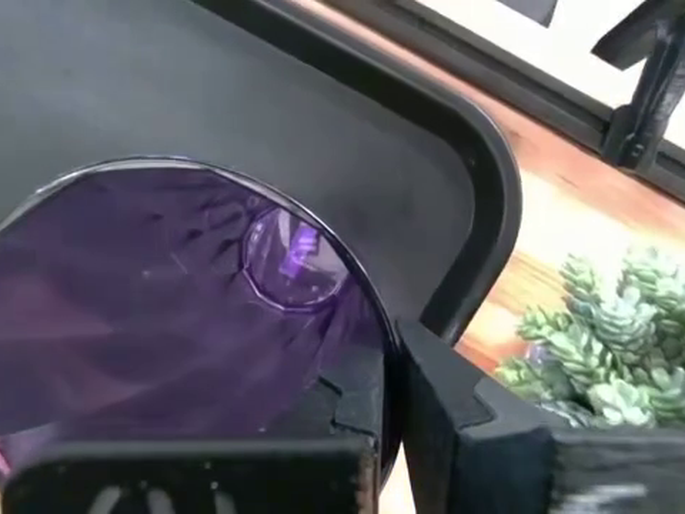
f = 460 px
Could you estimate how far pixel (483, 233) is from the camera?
Roughly 25.6 centimeters from the viewpoint.

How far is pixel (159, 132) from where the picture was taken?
Estimated at 28.5 centimeters.

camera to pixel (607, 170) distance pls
About 24.8 centimeters from the camera.

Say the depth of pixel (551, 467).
Maybe 3.9 centimeters.

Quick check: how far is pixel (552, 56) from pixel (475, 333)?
Roughly 15.5 centimeters.

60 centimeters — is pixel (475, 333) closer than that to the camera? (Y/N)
Y.

